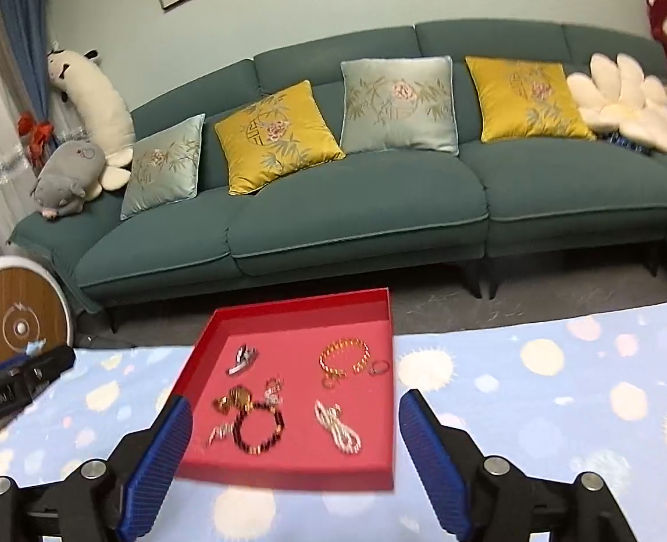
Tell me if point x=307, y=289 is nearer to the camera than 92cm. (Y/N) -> N
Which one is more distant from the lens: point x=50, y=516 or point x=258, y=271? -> Point x=258, y=271 is the farther one.
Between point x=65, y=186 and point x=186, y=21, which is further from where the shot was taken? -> My answer is point x=186, y=21.
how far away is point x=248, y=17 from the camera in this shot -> 132.6cm from the camera.
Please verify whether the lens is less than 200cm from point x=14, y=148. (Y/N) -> Y
